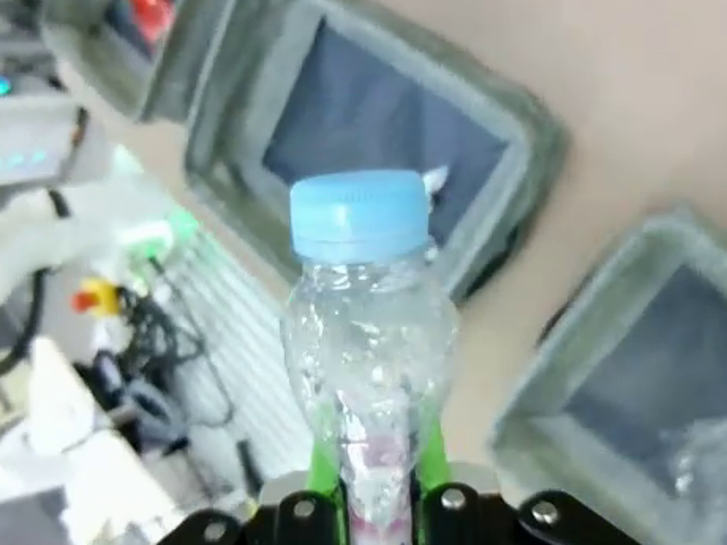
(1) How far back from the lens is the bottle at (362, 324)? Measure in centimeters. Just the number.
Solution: 11.5
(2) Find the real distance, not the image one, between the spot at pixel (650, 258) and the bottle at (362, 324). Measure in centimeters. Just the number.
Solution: 32.2
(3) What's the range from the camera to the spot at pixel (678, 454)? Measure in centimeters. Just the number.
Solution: 38.9
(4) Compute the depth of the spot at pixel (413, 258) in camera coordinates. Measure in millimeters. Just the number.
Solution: 121
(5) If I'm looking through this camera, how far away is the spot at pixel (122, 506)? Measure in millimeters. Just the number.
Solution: 1003
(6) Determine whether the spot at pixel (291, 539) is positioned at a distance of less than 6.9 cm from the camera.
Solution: no
